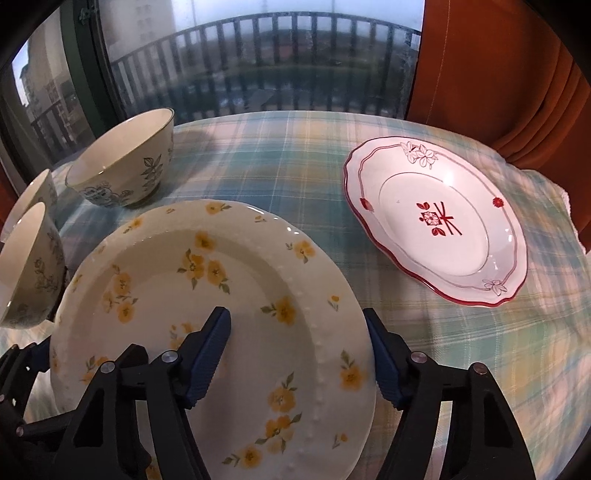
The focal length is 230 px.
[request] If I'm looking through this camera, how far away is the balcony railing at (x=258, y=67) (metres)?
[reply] approximately 0.339 metres
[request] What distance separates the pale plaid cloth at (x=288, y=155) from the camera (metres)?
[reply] approximately 0.215 metres
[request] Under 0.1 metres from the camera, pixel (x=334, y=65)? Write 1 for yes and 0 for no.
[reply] 0
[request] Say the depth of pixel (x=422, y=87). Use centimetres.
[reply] approximately 22.5 centimetres
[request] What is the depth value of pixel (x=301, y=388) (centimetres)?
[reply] approximately 8.7 centimetres
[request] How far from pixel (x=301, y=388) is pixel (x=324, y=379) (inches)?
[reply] approximately 0.5 inches
